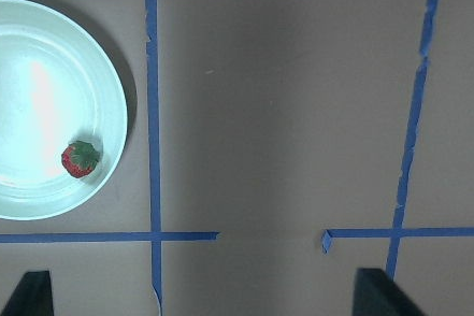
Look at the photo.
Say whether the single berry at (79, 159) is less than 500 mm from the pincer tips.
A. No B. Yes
B. Yes
